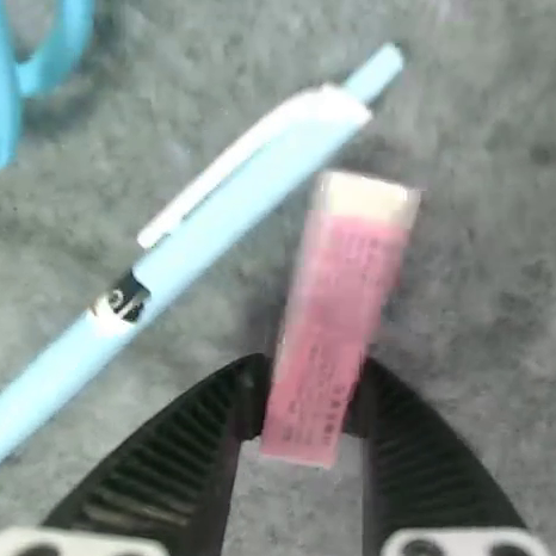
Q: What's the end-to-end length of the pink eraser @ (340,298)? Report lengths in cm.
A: Roughly 6 cm.
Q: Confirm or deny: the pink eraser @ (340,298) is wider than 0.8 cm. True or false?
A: True.
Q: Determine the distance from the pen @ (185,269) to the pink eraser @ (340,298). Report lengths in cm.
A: Roughly 3 cm.
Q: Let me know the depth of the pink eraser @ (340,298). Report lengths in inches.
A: Roughly 4 in.
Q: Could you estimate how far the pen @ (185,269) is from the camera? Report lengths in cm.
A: Roughly 11 cm.
